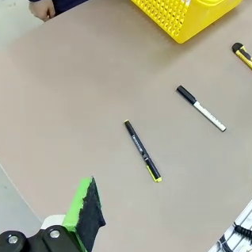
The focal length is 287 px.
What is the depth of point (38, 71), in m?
0.56
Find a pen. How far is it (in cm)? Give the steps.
Position in the image: (143, 150)
Endpoints: (125, 121), (159, 181)
Apparent size = √((159 - 125)² + (181 - 121)²) = 69 px
Actual size ≈ 13.4 cm
Distance = focal length · actual size / apparent size = 287 · 13.4 / 69 = 55.7 cm
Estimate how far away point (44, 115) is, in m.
0.53
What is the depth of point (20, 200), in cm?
118.9
